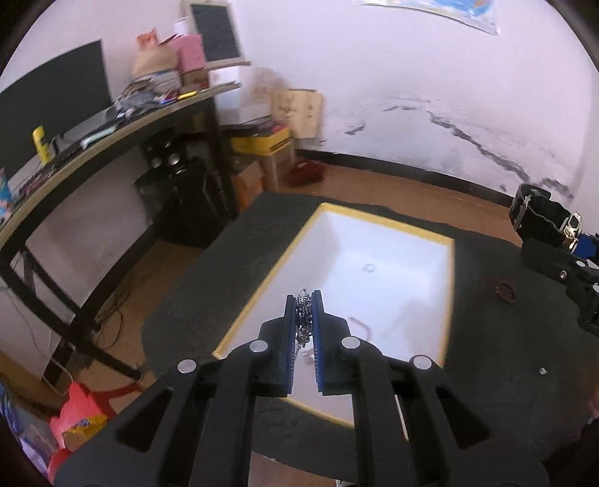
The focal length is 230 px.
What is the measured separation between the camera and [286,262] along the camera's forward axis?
1.103 feet

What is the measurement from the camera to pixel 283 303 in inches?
14.78

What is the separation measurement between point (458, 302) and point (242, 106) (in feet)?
4.137

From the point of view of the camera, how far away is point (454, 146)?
1206 millimetres

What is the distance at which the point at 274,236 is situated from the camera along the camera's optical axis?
507 mm

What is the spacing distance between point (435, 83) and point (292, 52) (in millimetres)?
962

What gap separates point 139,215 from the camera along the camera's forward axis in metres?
1.034

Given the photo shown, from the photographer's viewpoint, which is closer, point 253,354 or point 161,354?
point 253,354

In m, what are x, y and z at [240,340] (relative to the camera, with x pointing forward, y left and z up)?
(0.269, 0.076, -0.126)

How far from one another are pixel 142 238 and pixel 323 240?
1137 mm

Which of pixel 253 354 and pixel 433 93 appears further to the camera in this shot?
pixel 433 93

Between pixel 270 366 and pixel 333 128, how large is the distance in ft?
5.531

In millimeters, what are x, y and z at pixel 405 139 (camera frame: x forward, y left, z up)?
(1343, -718, 705)

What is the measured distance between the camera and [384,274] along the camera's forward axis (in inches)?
16.15

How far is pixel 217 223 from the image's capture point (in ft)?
3.836

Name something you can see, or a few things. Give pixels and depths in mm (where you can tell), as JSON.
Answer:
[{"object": "bunched silver chain", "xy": [304, 318]}, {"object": "small ring", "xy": [368, 266]}, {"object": "black mat", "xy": [486, 337], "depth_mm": 286}, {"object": "monitor", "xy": [55, 96]}]

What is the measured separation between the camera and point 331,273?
423mm
